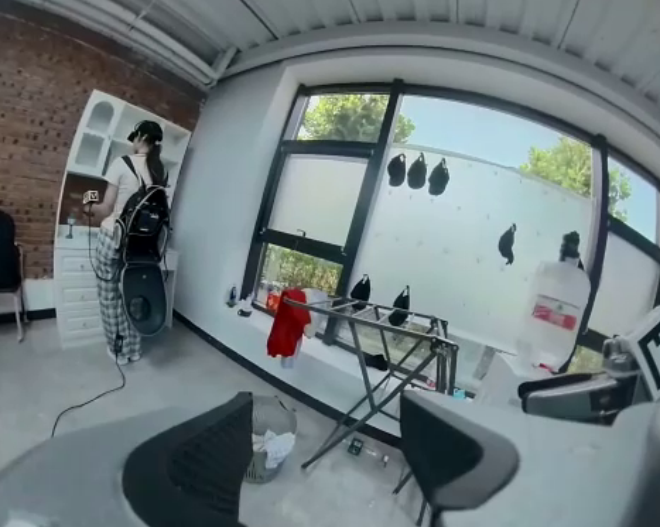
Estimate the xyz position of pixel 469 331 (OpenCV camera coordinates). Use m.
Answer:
(0.959, 0.445, 1.256)

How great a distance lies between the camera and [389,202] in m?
1.527

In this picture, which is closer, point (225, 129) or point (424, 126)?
point (424, 126)

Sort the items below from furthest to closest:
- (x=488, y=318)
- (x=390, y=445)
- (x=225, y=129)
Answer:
1. (x=225, y=129)
2. (x=488, y=318)
3. (x=390, y=445)

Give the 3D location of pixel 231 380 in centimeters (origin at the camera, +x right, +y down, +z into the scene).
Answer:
(-72.4, 83.6, 132.8)

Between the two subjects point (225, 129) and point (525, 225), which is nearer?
point (525, 225)

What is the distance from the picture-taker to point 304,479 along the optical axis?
2.375 ft

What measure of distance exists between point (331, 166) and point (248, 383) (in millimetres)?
1810

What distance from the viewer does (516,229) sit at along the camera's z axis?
1.174 metres

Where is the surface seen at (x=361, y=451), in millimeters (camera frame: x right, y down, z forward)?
(184, 1103, 974)

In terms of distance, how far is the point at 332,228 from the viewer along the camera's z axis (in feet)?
5.407

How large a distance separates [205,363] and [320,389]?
3.031ft

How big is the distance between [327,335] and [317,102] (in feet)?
6.899

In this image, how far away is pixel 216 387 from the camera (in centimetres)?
120.5

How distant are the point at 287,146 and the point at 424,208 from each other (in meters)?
1.285

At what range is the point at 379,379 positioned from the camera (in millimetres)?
1215

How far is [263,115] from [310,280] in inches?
57.40

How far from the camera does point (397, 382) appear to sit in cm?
121.0

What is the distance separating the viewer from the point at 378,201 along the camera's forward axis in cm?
156.1

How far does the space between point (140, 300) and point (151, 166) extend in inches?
32.80

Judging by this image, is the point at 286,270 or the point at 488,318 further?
the point at 286,270

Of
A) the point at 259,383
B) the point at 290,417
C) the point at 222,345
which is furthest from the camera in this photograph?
the point at 222,345

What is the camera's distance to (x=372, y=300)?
153.3 cm
